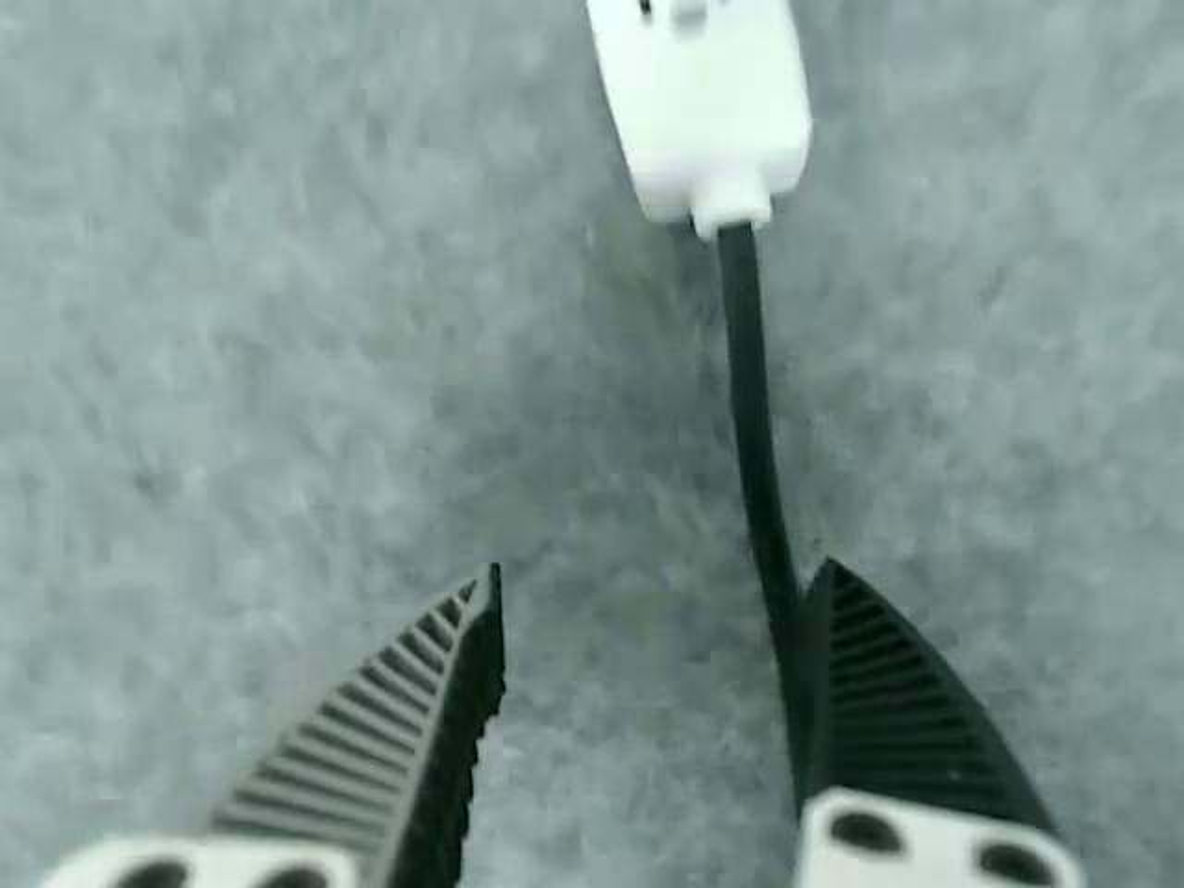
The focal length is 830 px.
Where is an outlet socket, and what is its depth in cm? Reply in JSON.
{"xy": [703, 111], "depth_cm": 12.7}
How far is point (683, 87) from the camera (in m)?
0.127
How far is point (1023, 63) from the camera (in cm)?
14.6
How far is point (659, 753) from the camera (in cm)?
14.0
